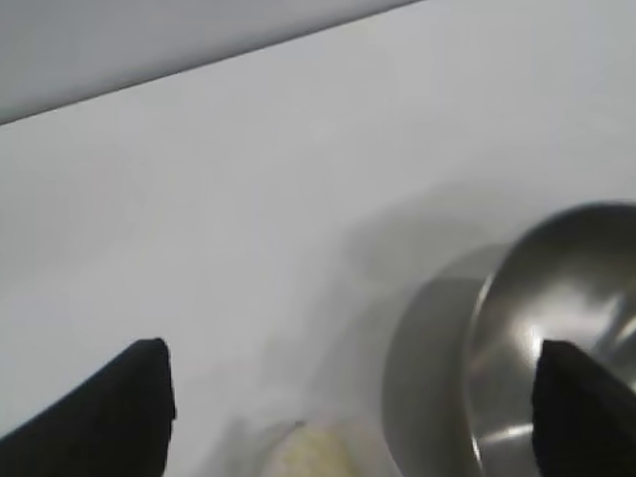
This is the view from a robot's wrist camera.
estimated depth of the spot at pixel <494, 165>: 43.5 cm
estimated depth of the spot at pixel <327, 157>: 40.8 cm
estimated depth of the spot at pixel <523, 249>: 33.5 cm
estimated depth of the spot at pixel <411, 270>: 39.4 cm
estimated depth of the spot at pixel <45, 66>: 38.0 cm
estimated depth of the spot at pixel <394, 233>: 40.0 cm
